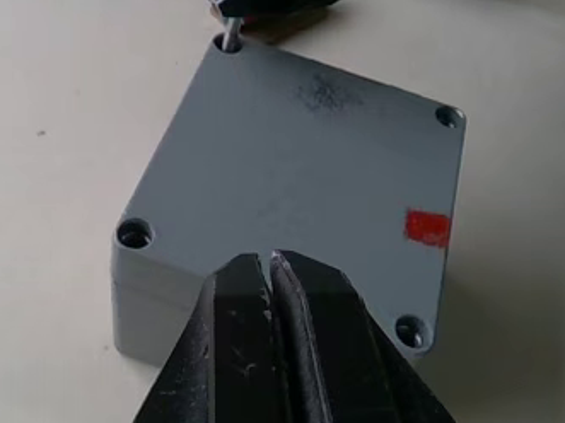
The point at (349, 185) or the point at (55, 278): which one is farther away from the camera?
the point at (55, 278)

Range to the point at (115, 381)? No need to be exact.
approximately 18 cm

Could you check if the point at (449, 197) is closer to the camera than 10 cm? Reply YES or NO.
NO

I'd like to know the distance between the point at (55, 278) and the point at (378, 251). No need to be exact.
approximately 10 cm

